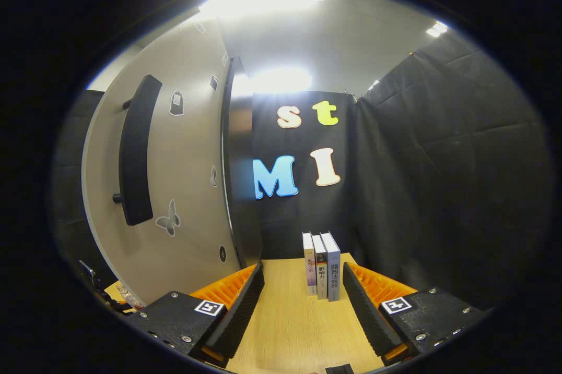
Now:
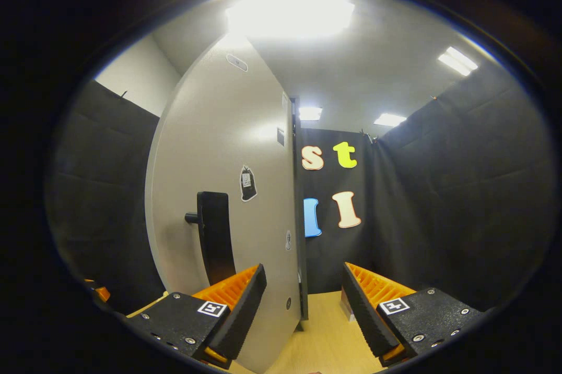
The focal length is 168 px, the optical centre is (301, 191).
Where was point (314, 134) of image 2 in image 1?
[293, 95]
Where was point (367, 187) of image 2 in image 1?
[349, 144]
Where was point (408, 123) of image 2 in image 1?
[388, 79]
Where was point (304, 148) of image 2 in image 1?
[280, 109]
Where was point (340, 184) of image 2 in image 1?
[319, 142]
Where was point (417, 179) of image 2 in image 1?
[400, 133]
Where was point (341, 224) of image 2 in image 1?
[319, 181]
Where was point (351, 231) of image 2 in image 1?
[330, 190]
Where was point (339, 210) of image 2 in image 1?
[317, 168]
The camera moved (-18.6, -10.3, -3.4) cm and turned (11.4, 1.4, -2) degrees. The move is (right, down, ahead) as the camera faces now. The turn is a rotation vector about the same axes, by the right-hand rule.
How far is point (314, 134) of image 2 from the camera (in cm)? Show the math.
Match in image 1: (293, 95)
Lens distortion: too large to triangulate
Depth: about 139.6 cm
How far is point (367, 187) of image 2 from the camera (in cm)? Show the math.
Match in image 1: (349, 144)
Lens distortion: too large to triangulate
Depth: about 123.9 cm
